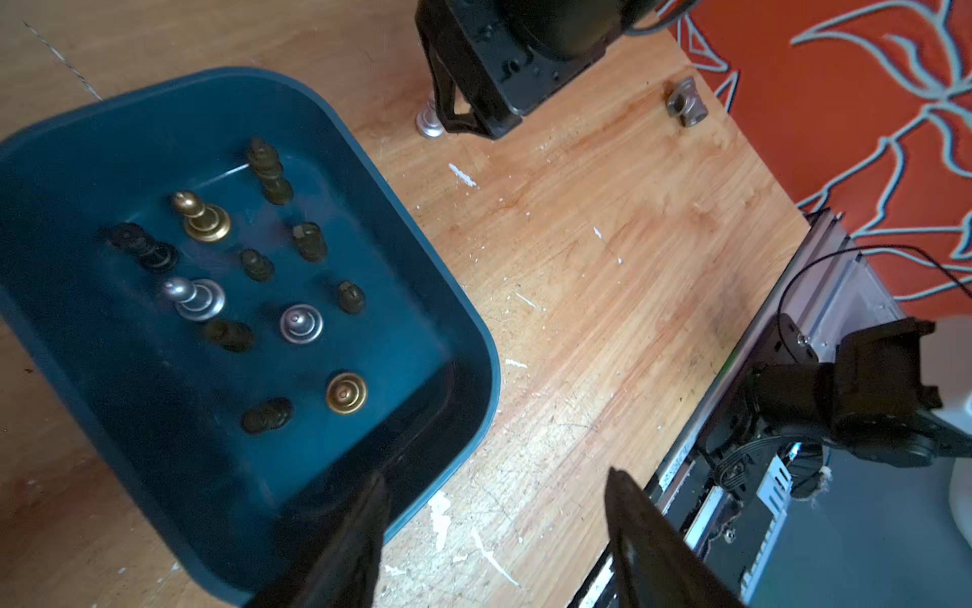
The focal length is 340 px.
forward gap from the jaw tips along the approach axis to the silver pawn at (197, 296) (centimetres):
11.4
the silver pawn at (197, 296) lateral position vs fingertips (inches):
6.7 left
